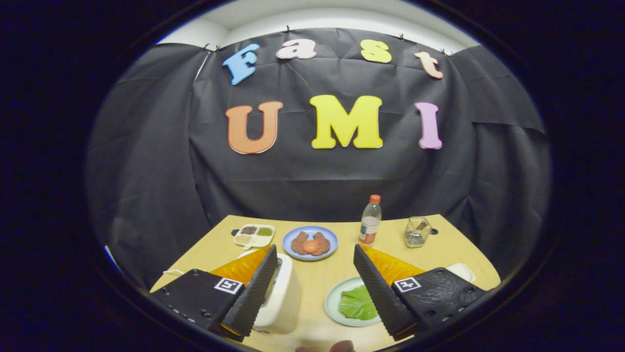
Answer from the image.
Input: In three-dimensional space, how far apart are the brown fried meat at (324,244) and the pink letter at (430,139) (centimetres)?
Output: Around 83.0cm.
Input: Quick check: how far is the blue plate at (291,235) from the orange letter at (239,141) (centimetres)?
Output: Around 61.0cm.
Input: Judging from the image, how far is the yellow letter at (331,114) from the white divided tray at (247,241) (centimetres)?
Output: Around 76.6cm.
